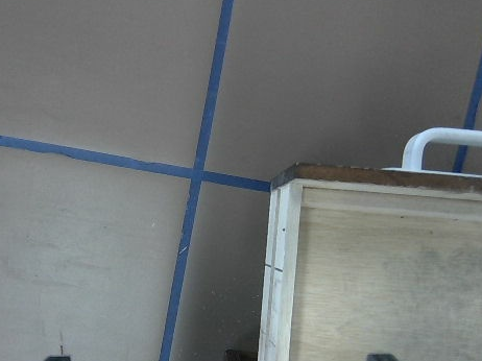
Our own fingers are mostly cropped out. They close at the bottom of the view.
Input: Find the offset of the white bar handle from the fingertip point, expressed in the gripper frame. (Unit: cm) Digits only. Use signs: + is left and down and forward.
Output: [-17.4, -7.3, +22.3]
